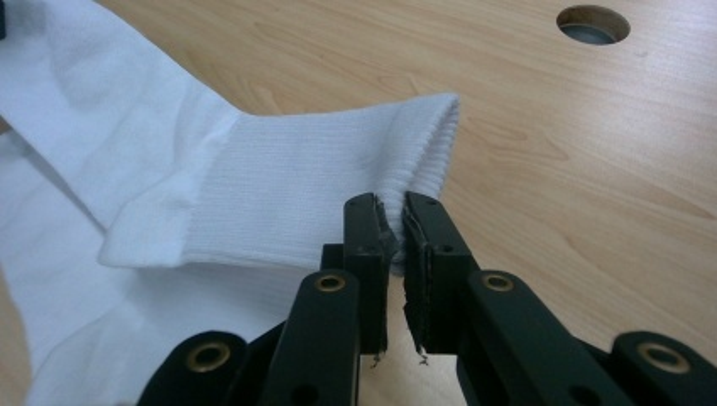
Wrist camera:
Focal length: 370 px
Query: For this photo, is pixel (369, 88) or pixel (205, 354) closer to the camera?
Result: pixel (205, 354)
Query: For this photo, is pixel (687, 168) or pixel (503, 58) closer to the camera?
Result: pixel (687, 168)
Query: For this photo, is pixel (330, 22) or pixel (178, 307) closer to the camera?
Result: pixel (178, 307)
Query: More than 50 cm between the camera and pixel (361, 90)? True or false?
Result: false
